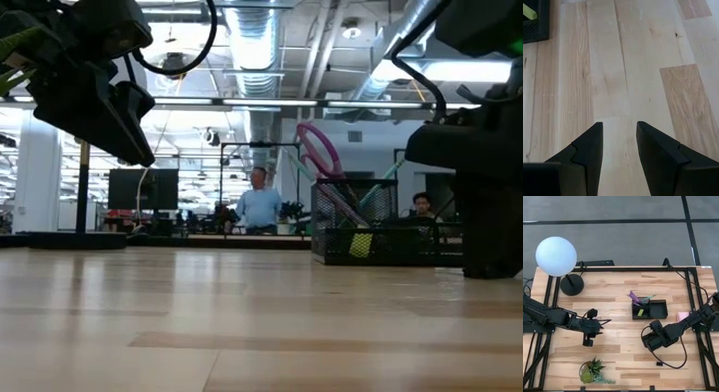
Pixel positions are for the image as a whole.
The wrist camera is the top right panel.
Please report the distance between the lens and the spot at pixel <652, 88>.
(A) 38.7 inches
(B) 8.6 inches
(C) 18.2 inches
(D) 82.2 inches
B
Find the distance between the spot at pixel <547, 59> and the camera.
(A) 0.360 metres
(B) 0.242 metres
B
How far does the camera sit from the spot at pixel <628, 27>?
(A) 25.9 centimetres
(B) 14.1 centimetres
A
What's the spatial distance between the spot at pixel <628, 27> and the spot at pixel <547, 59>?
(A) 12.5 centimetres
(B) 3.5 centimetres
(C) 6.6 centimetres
A
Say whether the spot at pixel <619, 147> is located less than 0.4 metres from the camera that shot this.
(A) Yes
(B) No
A
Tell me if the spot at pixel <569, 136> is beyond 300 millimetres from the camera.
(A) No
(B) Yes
A
